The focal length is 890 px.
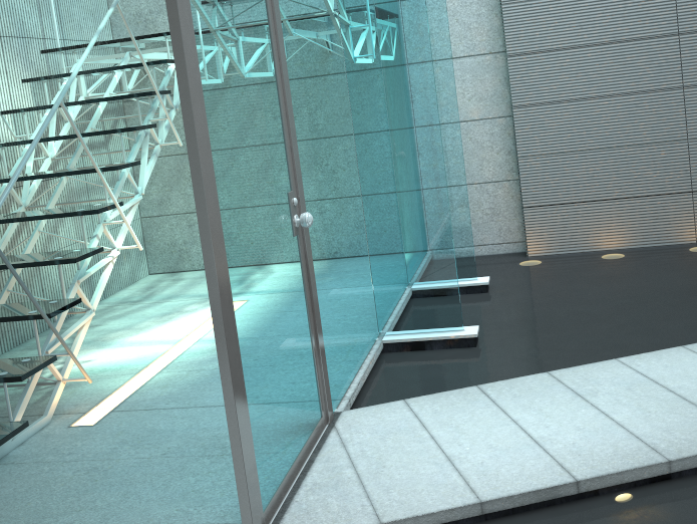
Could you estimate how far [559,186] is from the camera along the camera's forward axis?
5.38 meters

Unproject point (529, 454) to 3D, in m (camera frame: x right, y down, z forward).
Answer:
(0.52, 0.55, 2.62)

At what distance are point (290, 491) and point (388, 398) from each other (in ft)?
2.88

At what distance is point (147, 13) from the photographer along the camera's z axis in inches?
230

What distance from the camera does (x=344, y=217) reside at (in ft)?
11.6

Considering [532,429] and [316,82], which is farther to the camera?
[316,82]

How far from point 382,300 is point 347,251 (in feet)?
1.64

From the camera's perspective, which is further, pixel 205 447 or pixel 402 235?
pixel 402 235

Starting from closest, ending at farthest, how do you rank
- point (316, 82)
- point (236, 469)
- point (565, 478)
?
point (236, 469), point (565, 478), point (316, 82)

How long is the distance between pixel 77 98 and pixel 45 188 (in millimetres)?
715

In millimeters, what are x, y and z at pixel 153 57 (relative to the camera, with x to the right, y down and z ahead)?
(-1178, -1234, 5311)

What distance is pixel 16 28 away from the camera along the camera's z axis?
4839 millimetres

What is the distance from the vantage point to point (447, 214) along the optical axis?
382cm

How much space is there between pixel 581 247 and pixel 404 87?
7.09ft

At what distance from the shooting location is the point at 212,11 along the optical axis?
2.27 metres

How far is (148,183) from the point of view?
6.10 meters

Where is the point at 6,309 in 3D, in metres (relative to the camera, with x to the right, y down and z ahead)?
(-1.33, 0.18, 3.50)

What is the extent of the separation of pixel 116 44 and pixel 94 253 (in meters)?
1.70

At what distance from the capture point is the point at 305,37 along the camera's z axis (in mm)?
3162

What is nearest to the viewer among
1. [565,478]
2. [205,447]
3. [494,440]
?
[565,478]

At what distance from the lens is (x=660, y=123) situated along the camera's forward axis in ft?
17.0

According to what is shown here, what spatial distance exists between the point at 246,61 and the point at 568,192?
3294 millimetres

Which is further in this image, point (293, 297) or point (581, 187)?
point (581, 187)
